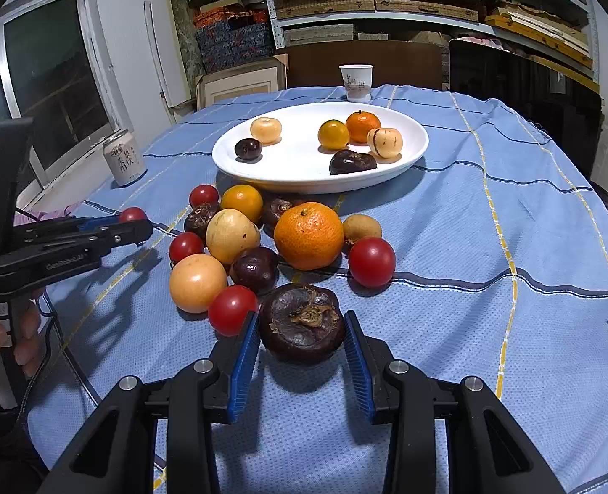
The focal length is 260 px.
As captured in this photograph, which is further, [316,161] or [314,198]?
[316,161]

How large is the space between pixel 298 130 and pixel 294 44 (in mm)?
1250

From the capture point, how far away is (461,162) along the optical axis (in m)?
0.241

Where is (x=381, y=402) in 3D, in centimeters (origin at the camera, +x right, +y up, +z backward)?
(2.3, -4.6, -6.4)

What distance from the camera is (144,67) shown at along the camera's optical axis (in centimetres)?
102.2

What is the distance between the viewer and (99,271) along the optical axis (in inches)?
8.36

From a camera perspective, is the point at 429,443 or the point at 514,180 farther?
the point at 514,180

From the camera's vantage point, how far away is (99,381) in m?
0.125

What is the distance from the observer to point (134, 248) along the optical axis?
0.232m

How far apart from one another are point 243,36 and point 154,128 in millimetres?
795

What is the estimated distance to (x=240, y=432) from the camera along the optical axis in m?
0.106

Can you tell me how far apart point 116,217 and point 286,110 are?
0.299 m

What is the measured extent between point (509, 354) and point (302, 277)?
5.81 inches

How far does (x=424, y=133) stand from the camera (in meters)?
0.255

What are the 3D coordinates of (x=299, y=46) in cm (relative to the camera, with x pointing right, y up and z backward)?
(-2.5, 110.6, -110.8)

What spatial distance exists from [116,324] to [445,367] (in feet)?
0.766

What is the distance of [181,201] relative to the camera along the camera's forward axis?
0.922 ft

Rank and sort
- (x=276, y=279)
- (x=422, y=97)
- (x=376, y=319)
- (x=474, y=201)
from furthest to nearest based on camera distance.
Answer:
(x=422, y=97), (x=474, y=201), (x=276, y=279), (x=376, y=319)

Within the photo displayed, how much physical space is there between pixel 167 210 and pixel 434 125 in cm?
42.6

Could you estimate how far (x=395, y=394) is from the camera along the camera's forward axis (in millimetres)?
67

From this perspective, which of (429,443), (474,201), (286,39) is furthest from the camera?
(286,39)

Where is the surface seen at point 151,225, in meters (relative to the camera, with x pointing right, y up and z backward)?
(-0.127, 0.019, -0.189)

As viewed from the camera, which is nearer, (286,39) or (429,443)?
(429,443)
